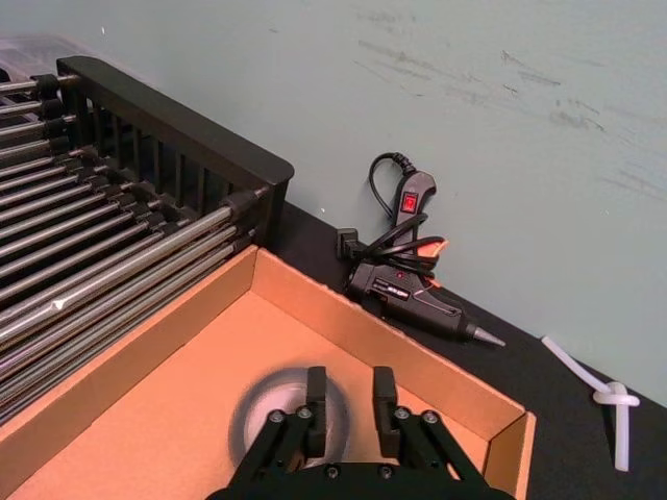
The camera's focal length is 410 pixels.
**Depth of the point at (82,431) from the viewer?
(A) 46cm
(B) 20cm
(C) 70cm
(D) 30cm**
B

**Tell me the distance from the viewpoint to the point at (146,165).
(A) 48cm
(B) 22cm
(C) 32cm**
C

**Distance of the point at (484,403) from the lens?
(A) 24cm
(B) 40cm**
A

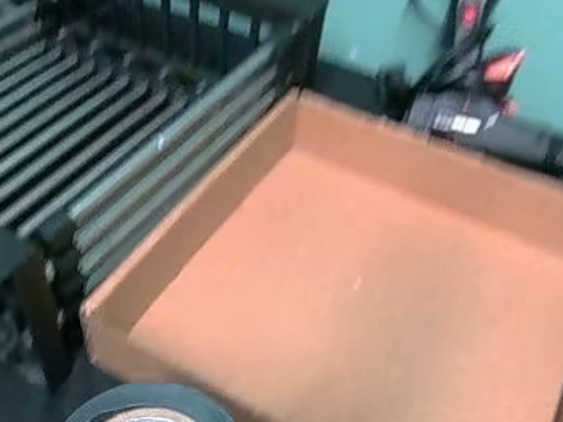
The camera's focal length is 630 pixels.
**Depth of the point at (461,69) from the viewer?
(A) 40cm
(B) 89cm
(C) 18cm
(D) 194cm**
A

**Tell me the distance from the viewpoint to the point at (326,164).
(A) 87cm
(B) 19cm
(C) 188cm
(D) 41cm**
D

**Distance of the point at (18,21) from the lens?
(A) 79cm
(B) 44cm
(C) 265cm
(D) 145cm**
B

